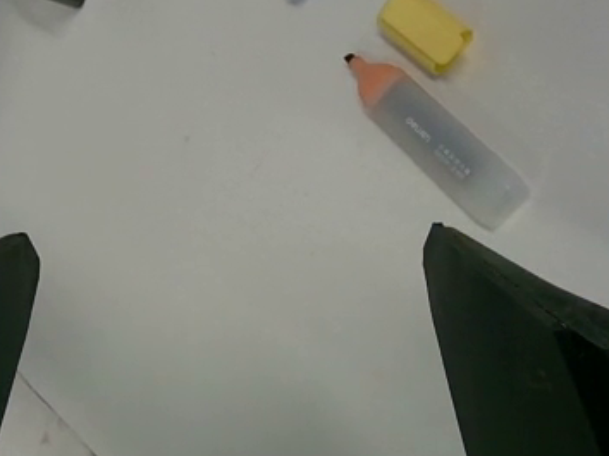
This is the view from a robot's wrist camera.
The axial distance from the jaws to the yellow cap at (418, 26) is 14.5 centimeters.
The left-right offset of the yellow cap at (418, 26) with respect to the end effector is 7.6 centimeters to the right.
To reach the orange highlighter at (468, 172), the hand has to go right.
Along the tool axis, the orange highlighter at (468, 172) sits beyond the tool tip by 8.8 centimeters.
